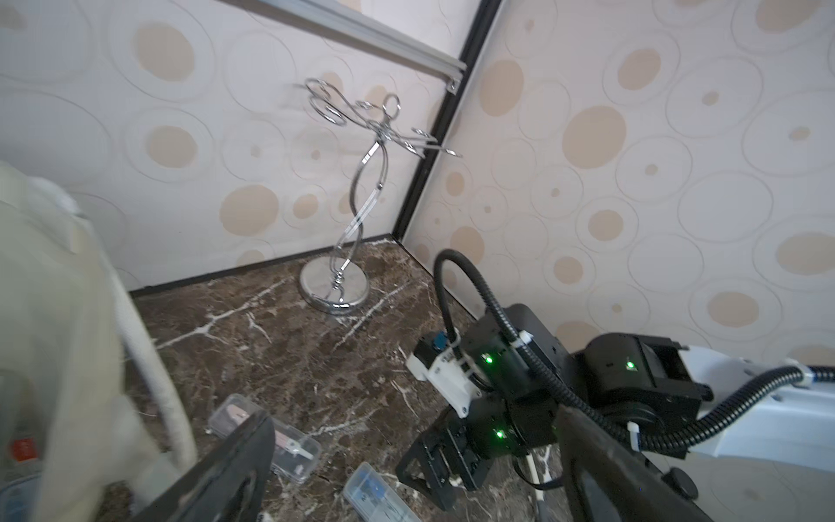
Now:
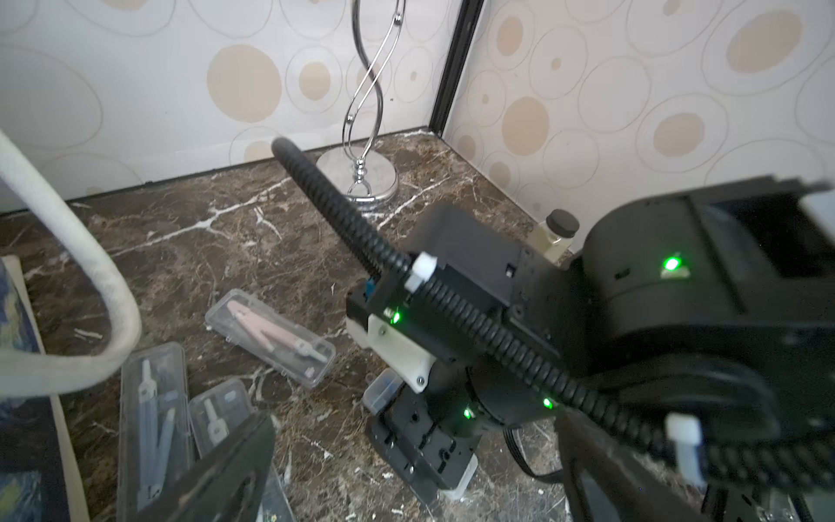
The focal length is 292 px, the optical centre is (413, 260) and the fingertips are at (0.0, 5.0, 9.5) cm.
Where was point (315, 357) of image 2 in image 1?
[303, 455]
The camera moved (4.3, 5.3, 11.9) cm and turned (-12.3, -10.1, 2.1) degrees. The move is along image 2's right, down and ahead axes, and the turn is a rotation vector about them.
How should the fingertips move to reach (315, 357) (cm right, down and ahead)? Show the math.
Match in image 1: (303, 455)
Lens distortion: small
With the camera's turn undone = (303, 455) rotated by (12.3, 10.1, -2.1) degrees = (372, 371)
Shift in x = 372 − 315 = 57 px
Pixels from centre = 372 − 413 = -41 px
Depth = (focal length × move right − pixels from centre × move ahead) / shift = (292 × 4.3 − (-41) × 11.9) / 57 = (1255.6 − (-487.9)) / 57 = 1743.5 / 57 = 30.6 cm
Right of the camera ≈ -10.3 cm
Down from the camera ≈ 9.6 cm
From the fingertips = (right, down, depth) − fingertips = (-10.3, 9.6, 30.6) − (0.0, 5.0, 9.5) = (-10.3, 4.6, 21.1) cm
Would the fingertips close on that exact spot? no
